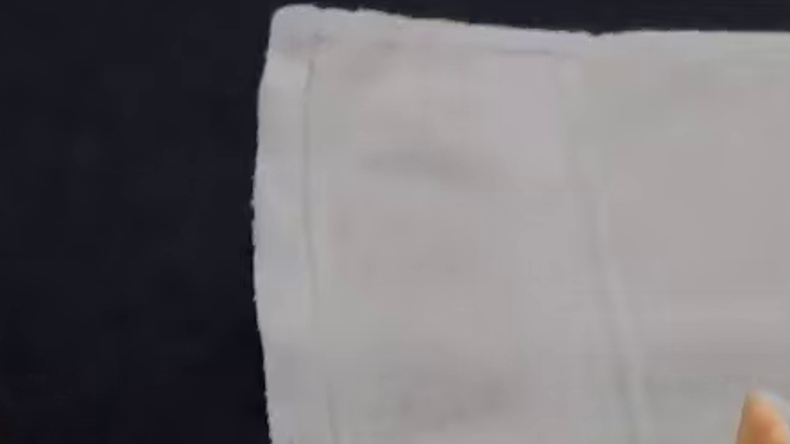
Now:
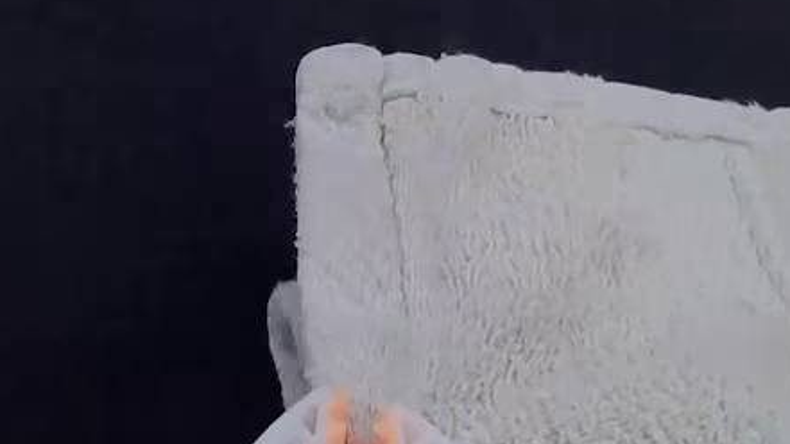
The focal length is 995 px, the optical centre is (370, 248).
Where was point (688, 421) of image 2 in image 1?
out of view
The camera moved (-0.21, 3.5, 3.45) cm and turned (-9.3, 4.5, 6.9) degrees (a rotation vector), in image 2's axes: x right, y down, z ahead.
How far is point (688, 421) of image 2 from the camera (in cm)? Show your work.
In image 1: out of view, so can't triangulate
Depth by eye ≈ 14.0 cm
